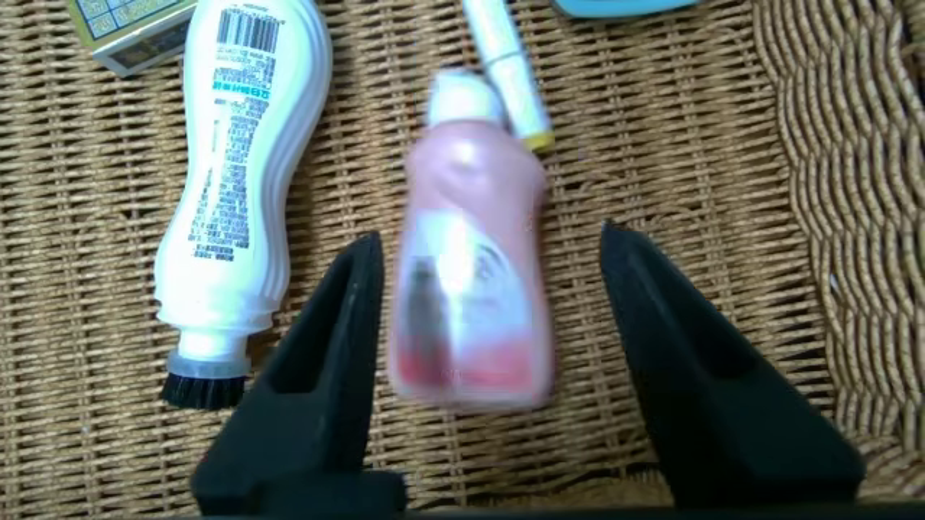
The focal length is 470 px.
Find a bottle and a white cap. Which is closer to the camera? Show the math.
Bottle: at (470, 337), depth ≈ 14.5 cm
White cap: at (464, 100), depth ≈ 17.2 cm
Comparison: 14.5 < 17.2
Closer: bottle
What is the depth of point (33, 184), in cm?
19.1
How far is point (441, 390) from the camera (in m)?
0.147
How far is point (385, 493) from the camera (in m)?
0.061
